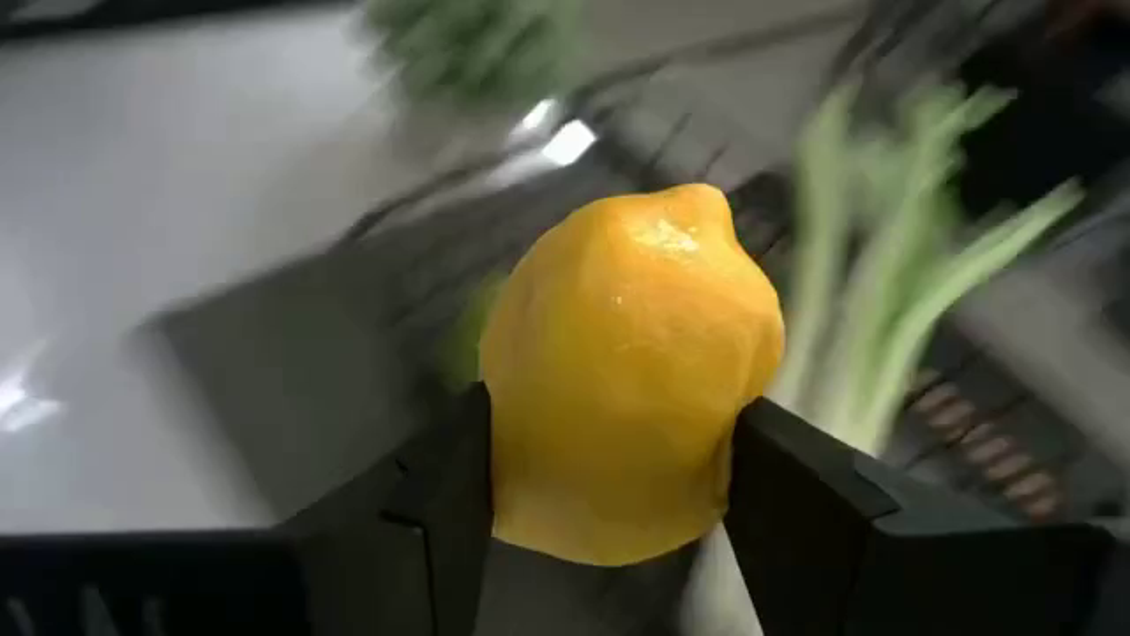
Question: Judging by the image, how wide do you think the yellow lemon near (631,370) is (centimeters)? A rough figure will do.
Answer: Just about 5 cm.

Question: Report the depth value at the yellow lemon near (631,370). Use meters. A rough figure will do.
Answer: 0.09 m, roughly.

